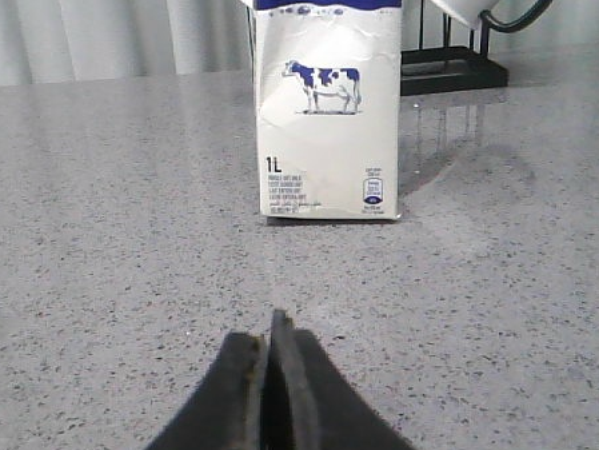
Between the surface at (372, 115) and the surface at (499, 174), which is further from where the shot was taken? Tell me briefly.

The surface at (499, 174) is the more distant one.

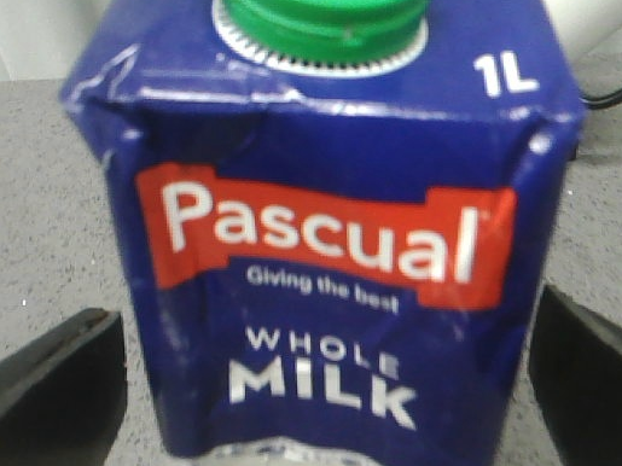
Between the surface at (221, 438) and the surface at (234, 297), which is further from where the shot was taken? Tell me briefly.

The surface at (221, 438) is the more distant one.

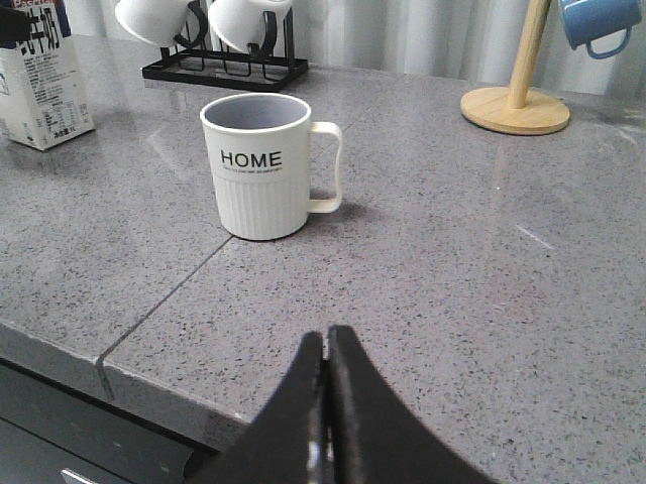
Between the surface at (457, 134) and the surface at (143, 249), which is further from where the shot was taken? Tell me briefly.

The surface at (457, 134) is the more distant one.

